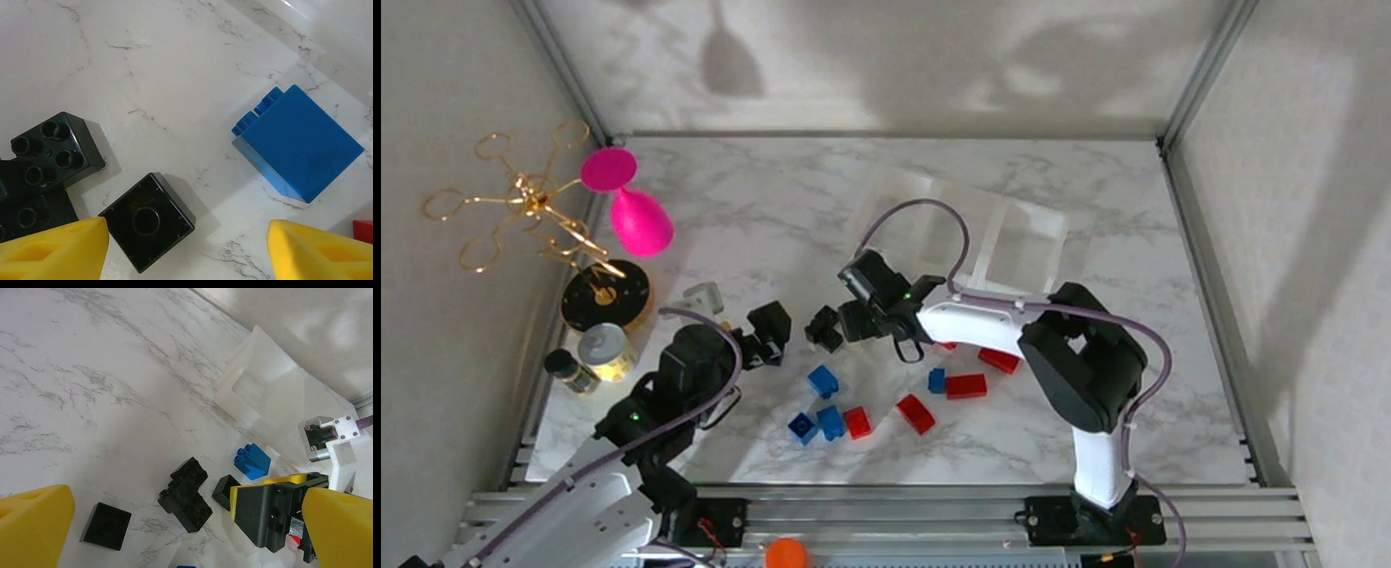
Query: The blue brick seen at column 251, row 460: still ahead of the fingertips after they advance 400 millimetres in the direction they face? Return a boolean.
Result: false
Query: Horizontal alignment with the blue brick seen at column 251, row 460 requires moving which way, left or right?
Result: right
